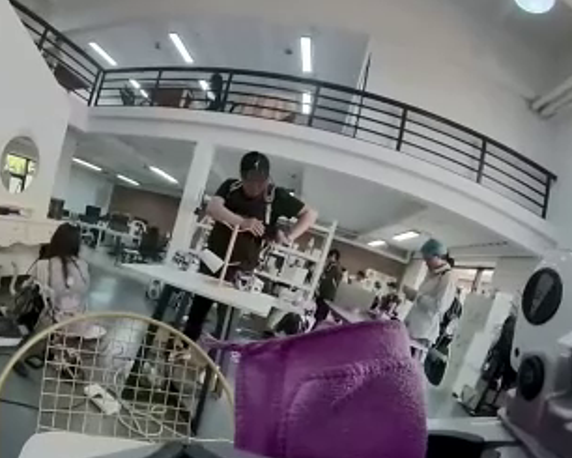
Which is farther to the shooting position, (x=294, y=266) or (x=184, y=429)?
(x=294, y=266)

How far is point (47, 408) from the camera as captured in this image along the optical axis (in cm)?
75.7

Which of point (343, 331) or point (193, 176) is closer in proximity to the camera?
point (343, 331)

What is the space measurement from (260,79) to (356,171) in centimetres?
203.0

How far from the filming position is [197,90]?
14.584 feet

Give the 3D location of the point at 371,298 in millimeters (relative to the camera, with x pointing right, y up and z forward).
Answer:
(804, -605, 2687)

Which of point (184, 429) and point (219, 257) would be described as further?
point (219, 257)

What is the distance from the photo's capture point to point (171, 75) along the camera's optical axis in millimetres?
4675

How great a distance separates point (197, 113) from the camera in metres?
4.205

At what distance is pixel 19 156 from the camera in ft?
6.235

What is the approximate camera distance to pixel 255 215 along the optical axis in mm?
1830

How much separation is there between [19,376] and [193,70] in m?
4.936

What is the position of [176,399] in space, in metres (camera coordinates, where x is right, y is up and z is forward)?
(-0.565, -0.949, 1.302)

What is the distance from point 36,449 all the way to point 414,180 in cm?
454.9

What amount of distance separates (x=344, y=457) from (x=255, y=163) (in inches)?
67.55

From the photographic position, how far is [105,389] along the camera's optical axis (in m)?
1.086

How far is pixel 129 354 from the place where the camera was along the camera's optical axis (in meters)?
1.623

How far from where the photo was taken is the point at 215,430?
3.848 feet

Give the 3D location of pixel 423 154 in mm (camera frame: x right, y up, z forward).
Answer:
(2001, 1112, 4347)

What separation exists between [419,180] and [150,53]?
6.631 m

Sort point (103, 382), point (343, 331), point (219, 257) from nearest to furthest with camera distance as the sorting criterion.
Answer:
point (343, 331), point (103, 382), point (219, 257)

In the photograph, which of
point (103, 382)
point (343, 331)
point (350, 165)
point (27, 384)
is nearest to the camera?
point (343, 331)

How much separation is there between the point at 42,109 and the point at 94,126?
2.674 metres
